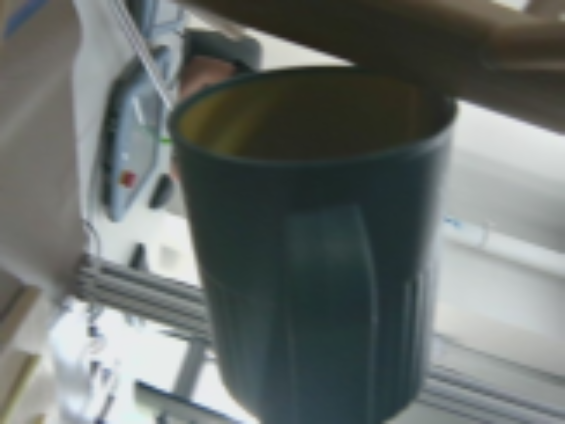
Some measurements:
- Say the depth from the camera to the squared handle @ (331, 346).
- Looks like 117 mm.
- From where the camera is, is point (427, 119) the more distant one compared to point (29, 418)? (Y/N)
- N.
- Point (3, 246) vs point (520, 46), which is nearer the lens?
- I'd say point (520, 46).
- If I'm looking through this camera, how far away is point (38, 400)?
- 653 mm.
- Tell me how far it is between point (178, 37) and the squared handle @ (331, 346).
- Roughly 1154 mm in a straight line.
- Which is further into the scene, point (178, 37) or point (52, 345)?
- It would be point (178, 37).
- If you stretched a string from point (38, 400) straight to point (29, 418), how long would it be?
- Looks like 20 mm.
